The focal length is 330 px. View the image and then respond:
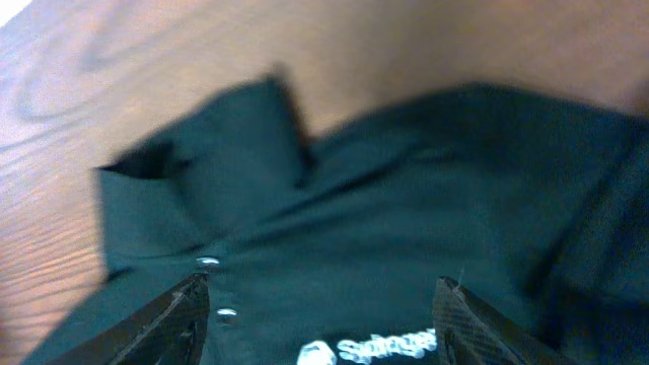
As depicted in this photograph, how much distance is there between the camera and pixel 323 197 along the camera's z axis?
21.4 centimetres

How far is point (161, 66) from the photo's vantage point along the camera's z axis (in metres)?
0.265

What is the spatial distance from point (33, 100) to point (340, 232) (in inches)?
13.11

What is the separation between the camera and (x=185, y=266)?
249 millimetres

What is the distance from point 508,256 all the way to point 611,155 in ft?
0.232

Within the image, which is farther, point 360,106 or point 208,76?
point 208,76

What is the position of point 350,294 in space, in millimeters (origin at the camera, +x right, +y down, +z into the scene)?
(18, 72, 207)

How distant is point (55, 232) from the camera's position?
30.8 centimetres

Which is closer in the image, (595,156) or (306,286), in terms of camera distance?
(595,156)

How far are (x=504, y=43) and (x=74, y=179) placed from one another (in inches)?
14.06

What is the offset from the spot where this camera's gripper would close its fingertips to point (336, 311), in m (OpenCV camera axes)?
(0.010, 0.049, 0.115)

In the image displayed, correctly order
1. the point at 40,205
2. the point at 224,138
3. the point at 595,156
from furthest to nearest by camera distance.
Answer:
the point at 40,205 → the point at 224,138 → the point at 595,156

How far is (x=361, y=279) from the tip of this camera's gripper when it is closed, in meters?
0.116

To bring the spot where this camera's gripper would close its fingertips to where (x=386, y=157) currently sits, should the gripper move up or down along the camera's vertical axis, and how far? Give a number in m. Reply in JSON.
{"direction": "up", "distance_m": 0.049}

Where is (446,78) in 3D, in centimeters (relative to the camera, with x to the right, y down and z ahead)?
(7.3, -6.0, 19.1)

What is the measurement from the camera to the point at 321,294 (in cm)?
21.3

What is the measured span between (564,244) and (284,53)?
0.203 m

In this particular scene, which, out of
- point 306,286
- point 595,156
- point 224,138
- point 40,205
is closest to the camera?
point 595,156

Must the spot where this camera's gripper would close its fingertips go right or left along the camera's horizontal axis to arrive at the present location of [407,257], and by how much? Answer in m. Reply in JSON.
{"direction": "right", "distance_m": 0.051}

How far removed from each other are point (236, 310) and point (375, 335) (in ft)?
0.327

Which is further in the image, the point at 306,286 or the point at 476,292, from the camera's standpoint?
the point at 306,286

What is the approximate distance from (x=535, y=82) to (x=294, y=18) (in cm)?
15.4

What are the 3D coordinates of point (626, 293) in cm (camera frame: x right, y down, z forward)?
(14.9, 5.5, 16.0)

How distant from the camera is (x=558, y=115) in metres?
0.171

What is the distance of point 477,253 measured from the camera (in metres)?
0.183

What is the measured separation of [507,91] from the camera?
0.590 ft

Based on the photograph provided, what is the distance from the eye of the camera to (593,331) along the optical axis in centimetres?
16.5
